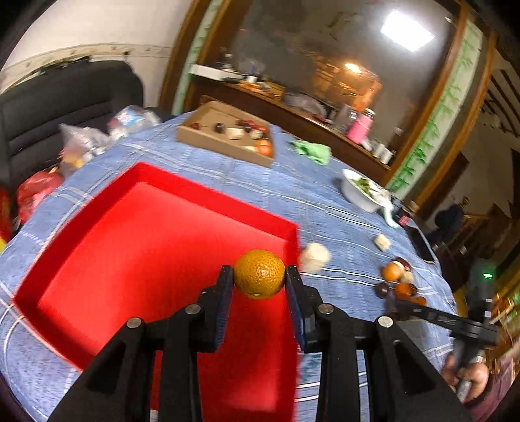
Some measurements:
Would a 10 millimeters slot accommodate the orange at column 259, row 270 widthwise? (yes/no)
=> No
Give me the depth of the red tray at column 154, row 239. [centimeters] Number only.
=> 19.4
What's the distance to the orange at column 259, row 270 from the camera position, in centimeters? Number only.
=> 11.0
